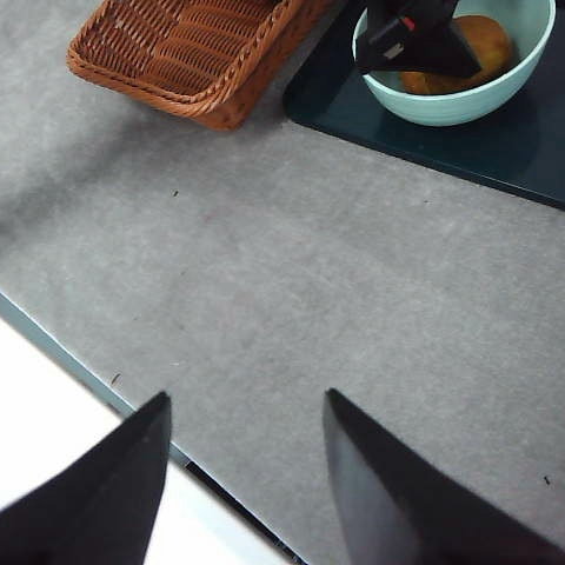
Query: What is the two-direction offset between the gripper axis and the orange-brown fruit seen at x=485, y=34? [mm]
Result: 151 millimeters to the right, 95 millimeters up
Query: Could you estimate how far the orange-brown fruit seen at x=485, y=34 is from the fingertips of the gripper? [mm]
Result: ~318 millimeters
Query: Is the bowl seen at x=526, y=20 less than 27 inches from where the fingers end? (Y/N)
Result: Y
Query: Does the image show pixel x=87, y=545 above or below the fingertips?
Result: below
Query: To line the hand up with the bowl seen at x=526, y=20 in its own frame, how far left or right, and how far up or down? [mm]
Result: 177 millimeters to the right, 104 millimeters up
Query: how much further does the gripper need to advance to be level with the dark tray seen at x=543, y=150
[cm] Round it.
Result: ~24 centimeters
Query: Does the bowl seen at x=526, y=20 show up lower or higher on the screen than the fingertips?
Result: higher
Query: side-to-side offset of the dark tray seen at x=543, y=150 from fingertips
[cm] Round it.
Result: 19 centimeters to the right
